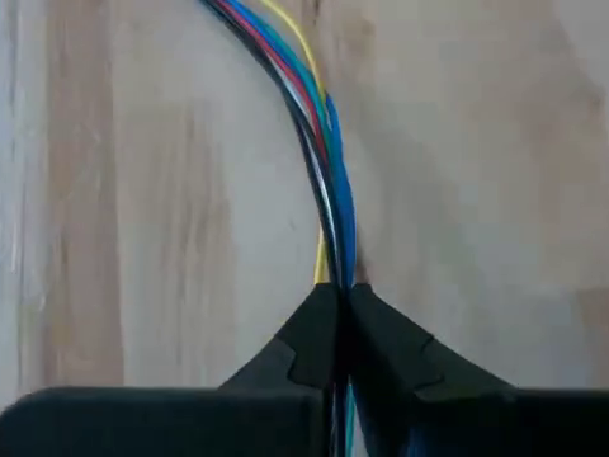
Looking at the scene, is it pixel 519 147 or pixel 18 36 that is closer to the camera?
pixel 519 147

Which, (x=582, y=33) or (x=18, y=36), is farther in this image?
(x=18, y=36)

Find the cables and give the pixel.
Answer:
(326, 191)

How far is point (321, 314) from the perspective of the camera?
0.086 m

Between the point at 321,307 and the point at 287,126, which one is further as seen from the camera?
the point at 287,126

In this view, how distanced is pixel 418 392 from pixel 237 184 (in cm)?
11.2

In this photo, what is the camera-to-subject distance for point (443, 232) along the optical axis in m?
0.143

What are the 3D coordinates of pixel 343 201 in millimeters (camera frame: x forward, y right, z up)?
(145, 13, 10)

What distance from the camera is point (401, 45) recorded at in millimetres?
162

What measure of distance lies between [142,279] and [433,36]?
145 millimetres

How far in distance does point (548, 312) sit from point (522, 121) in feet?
0.225

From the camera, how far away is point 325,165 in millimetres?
150

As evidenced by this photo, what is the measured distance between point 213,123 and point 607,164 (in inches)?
5.64

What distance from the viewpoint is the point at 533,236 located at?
14.0 cm

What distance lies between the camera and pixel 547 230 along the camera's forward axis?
0.458 feet

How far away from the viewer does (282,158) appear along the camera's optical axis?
0.507 ft

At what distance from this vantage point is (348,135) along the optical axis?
0.155m

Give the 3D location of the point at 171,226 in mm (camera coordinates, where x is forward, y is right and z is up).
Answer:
(152, -49, 1)
